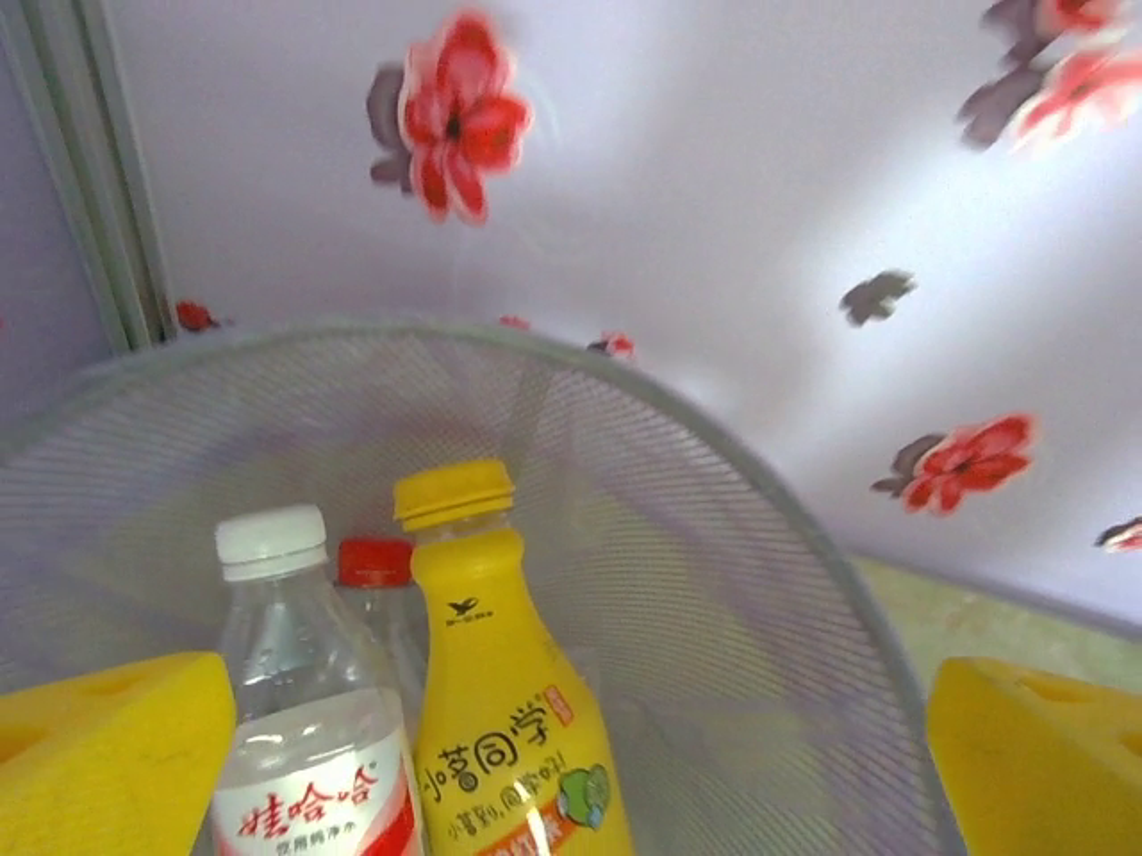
Q: longest dimension the yellow cap near (x=470, y=489)
(in inches)
A: 1.7
Q: How wide do my fingers need to spread to hold the yellow cap near (x=470, y=489), in inches?
A: 0.7
Q: The white-capped bottle near (x=314, y=780) from the red cap near (x=370, y=562), distance, in inches?
A: 3.9
Q: Can you tell how far the yellow bottle near (x=518, y=776) is from the camera, in inches?
A: 8.5
Q: Who's farther from the camera here, the white-capped bottle near (x=314, y=780) or the yellow cap near (x=470, y=489)?
A: yellow cap
Q: Estimate the distance that separates the yellow bottle near (x=518, y=776) and the yellow cap near (x=470, y=489). (in inches)
A: 3.6
